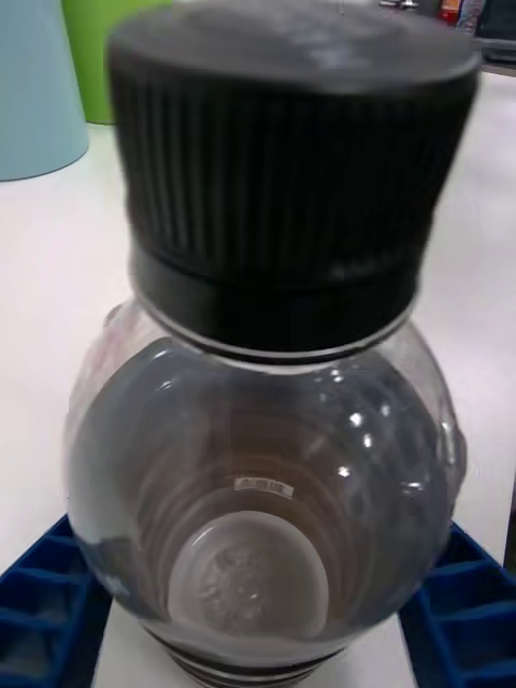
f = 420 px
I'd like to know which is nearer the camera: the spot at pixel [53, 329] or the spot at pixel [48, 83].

The spot at pixel [53, 329] sits closer.

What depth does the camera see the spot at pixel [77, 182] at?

Looks like 0.392 m.

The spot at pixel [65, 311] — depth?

Roughly 0.271 m.

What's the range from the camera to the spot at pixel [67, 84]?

0.384 m or so.

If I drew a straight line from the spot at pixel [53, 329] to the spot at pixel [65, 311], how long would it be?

My estimate is 0.017 m.

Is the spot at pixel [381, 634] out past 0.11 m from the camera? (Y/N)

Y

